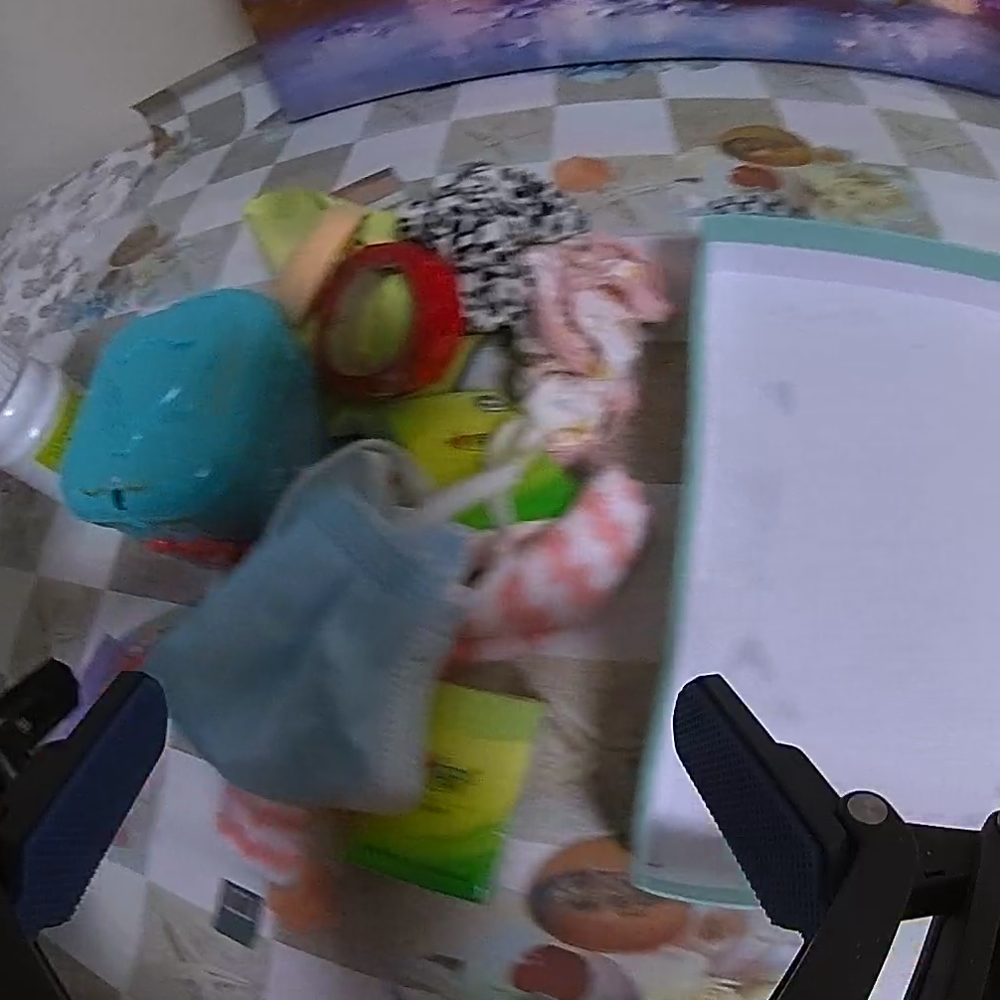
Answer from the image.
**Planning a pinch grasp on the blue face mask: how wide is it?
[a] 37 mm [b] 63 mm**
b

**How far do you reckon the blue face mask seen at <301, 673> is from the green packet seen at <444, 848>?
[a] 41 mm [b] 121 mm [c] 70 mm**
c

